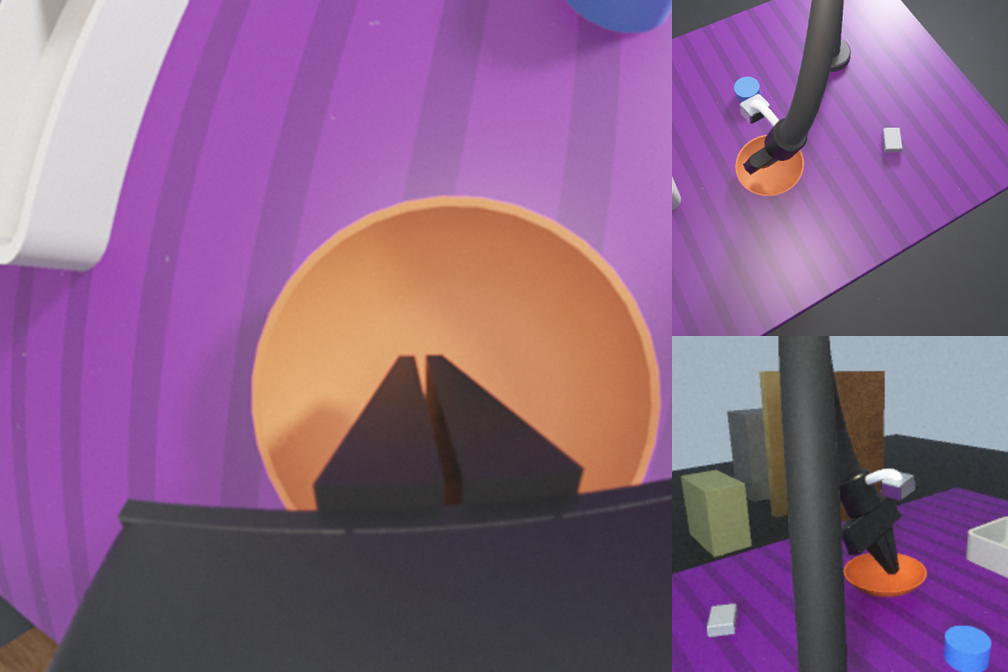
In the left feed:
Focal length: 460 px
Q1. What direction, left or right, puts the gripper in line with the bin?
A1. left

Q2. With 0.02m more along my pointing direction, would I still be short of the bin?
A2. Yes.

